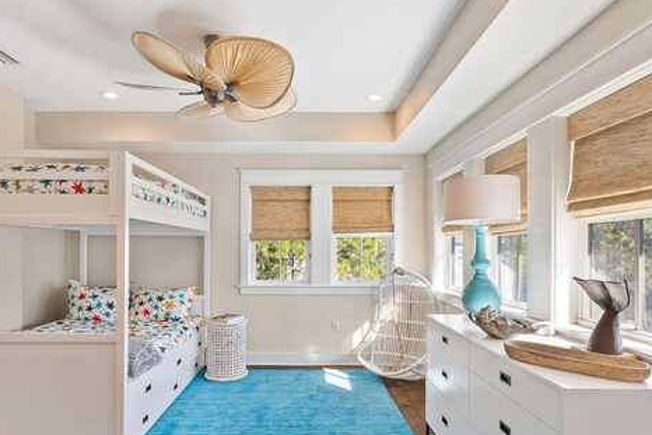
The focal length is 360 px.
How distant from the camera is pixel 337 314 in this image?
392 cm

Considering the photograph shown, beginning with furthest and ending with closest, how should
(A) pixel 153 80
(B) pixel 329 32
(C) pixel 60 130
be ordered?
(C) pixel 60 130 → (A) pixel 153 80 → (B) pixel 329 32

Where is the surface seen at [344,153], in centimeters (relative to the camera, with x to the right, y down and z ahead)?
(19, -69, 405)

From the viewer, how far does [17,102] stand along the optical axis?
3155mm

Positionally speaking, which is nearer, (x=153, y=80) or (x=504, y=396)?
(x=504, y=396)

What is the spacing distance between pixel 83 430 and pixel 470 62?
3.11 m

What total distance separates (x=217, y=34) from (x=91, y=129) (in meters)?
2.02

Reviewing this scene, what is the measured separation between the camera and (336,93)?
325cm

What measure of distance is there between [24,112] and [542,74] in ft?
13.8

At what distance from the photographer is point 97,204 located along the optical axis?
208cm

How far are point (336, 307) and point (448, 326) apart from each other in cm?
195

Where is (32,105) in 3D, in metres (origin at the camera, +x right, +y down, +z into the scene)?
(-2.79, -1.05, 3.37)

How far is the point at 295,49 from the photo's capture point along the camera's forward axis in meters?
2.58

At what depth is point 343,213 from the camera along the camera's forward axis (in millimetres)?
4061

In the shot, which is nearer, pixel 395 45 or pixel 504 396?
pixel 504 396

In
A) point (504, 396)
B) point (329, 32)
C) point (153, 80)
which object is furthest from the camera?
point (153, 80)

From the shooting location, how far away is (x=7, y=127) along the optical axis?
3.07 m

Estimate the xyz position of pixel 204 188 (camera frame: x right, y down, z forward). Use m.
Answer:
(-1.36, -0.31, 3.96)

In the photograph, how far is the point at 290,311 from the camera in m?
3.89

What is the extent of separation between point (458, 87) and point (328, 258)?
214 centimetres

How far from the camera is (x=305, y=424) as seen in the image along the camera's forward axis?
7.99 feet

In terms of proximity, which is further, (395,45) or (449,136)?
(449,136)

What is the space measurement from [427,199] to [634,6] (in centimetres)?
259
